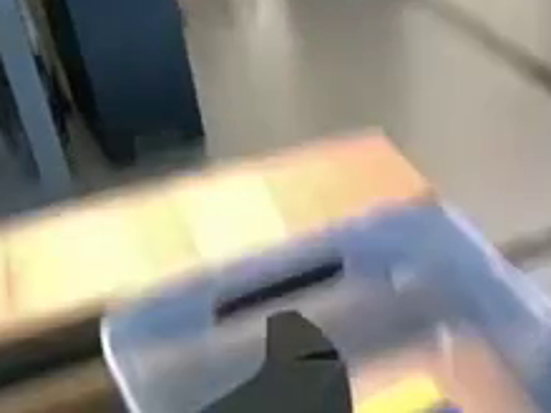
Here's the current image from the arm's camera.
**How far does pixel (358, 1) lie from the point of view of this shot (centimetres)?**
That's 299.5 centimetres.

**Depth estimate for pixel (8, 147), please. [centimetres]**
Maybe 198.3 centimetres.

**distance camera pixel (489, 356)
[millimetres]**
Roughly 335 millimetres from the viewpoint.

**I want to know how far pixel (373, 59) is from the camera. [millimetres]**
Its depth is about 2580 millimetres.

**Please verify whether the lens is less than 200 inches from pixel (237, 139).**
Yes

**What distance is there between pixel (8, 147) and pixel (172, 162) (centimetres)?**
36.6 centimetres or so.

